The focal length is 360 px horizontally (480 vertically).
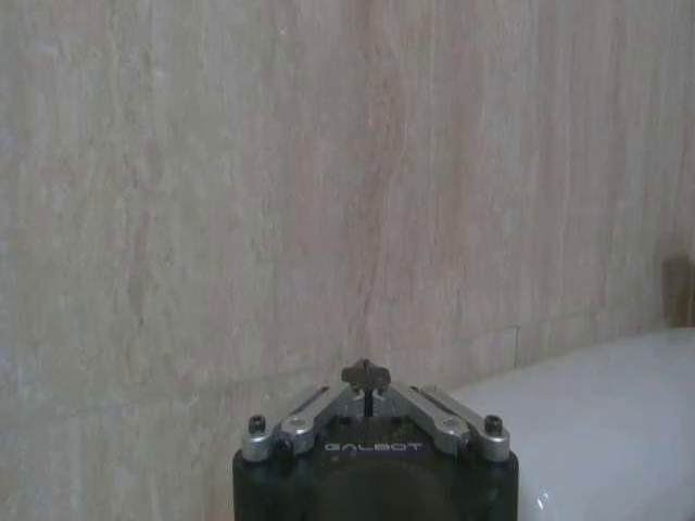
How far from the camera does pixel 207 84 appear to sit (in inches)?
8.89

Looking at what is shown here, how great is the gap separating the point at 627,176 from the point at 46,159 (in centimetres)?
63.2

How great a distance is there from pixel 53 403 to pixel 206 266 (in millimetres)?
94

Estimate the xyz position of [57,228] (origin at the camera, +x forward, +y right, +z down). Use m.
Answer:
(0.188, -0.158, -0.015)

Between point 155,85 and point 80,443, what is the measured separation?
16.1 cm

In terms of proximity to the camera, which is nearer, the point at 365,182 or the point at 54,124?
the point at 54,124

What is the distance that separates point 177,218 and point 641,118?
1.971 ft

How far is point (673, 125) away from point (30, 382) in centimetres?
77.9

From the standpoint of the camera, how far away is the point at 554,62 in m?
0.402

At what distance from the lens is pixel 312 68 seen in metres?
0.262

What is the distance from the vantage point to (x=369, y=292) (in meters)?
0.299

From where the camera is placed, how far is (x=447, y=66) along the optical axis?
12.92 inches

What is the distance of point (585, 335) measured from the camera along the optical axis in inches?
19.05

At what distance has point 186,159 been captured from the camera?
0.720ft

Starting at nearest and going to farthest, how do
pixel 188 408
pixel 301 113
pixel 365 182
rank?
1. pixel 188 408
2. pixel 301 113
3. pixel 365 182

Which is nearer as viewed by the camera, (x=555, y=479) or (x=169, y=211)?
(x=555, y=479)

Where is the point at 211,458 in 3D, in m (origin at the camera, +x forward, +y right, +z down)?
(0.243, -0.097, 0.101)

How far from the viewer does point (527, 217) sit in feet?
1.296

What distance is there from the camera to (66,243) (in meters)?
0.190

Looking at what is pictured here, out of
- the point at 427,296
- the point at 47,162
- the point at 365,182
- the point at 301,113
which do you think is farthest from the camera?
the point at 427,296

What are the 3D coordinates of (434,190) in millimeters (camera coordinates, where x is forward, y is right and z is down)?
(324, 77, -52)

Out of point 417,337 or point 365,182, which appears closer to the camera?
point 365,182

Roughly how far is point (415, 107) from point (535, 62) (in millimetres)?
179
